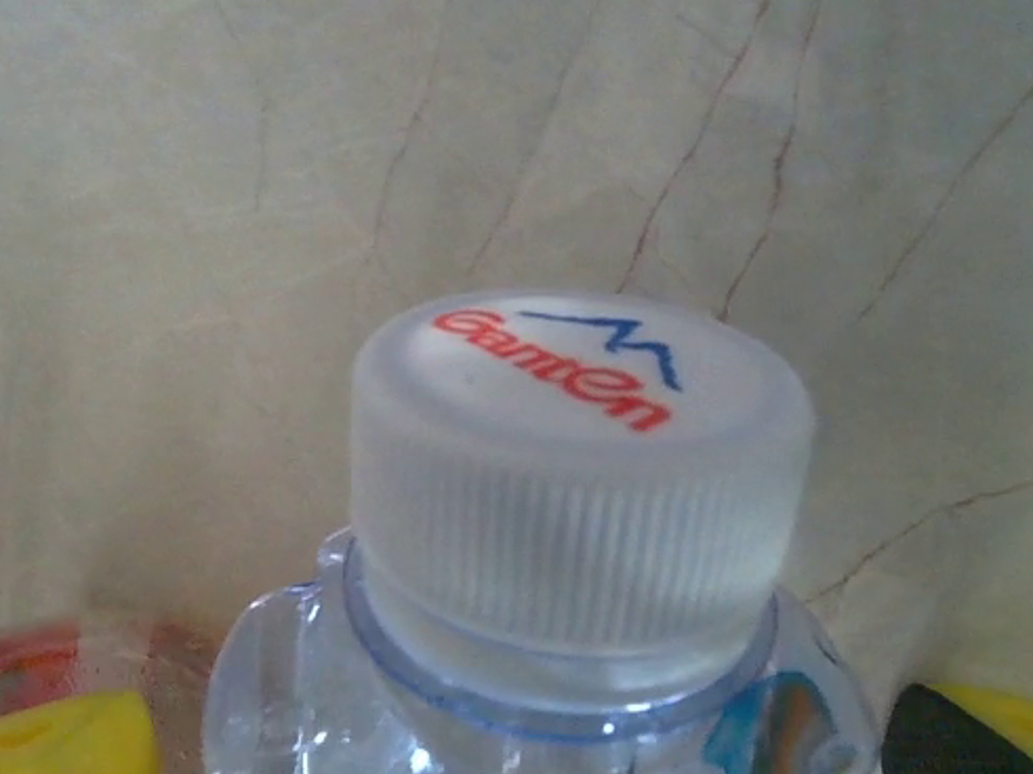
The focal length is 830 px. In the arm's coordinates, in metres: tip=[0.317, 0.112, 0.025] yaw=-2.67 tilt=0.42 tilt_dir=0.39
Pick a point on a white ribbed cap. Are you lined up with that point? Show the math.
White ribbed cap: pixel (583, 467)
Going straight down, the gripper lands at: (522, 728)
Gap right in the image ≈ 0.011 m
Gap up in the image ≈ 0.041 m
Image right, in the arm's axes = (cos(yaw), sin(yaw)) = (cos(-2.67), sin(-2.67)) = (-0.891, -0.454)
Image up, in the arm's axes = (-sin(yaw), cos(yaw)) = (0.454, -0.891)
Move = gap right × image right + gap up × image up = 0.011 × (-0.891, -0.454) + 0.041 × (0.454, -0.891) = (0.009, -0.042) m
Target = tip + move = (0.317, 0.112) + (0.009, -0.042) = (0.326, 0.070) m
Length of the move = √(0.009² + (-0.042)²) = 0.043 m
Lined up (within 0.02 m)? 0.043 ≥ 0.02, so no
